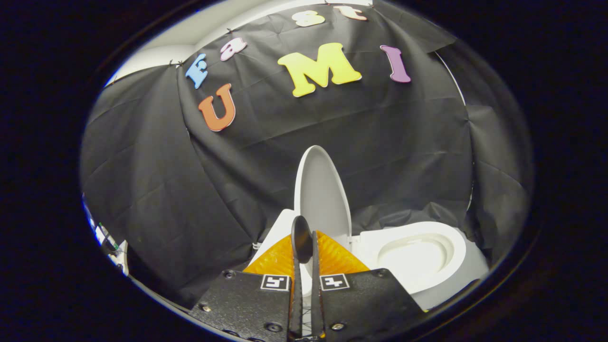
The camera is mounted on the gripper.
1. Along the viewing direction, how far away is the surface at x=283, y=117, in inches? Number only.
32.9
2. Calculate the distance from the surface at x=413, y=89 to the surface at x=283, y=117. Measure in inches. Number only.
33.7
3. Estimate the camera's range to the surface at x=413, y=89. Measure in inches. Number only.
24.8
